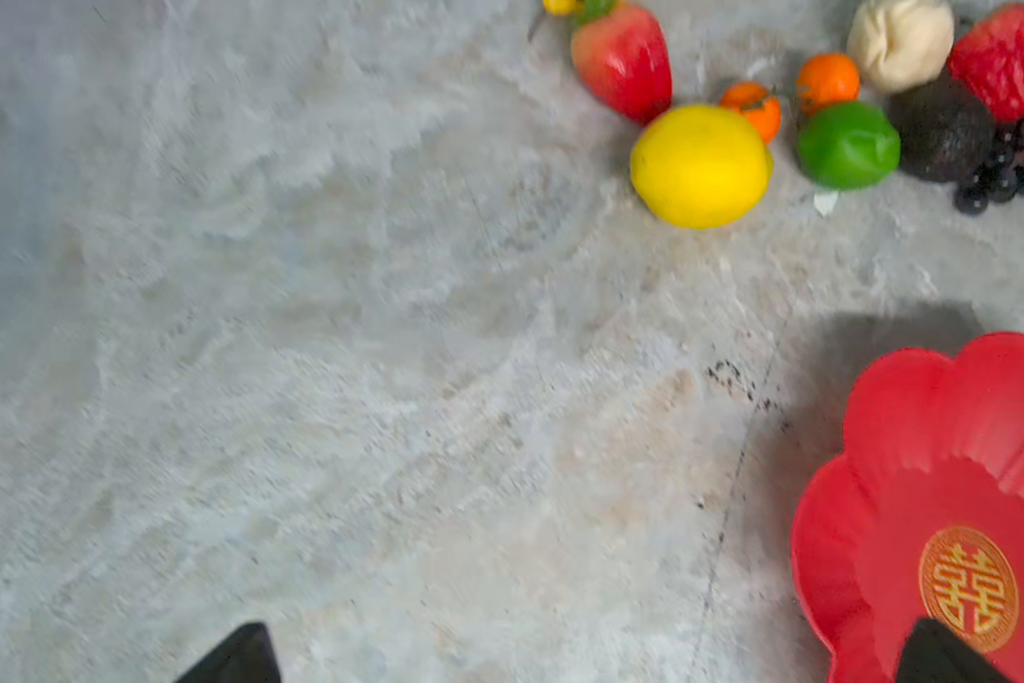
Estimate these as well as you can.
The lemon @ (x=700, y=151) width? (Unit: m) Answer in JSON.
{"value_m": 0.075}
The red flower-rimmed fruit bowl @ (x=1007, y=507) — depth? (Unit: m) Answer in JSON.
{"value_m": 0.383}
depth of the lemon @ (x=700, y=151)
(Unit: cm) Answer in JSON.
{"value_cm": 36.9}
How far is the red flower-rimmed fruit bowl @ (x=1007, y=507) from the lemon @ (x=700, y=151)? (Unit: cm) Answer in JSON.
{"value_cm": 26.9}
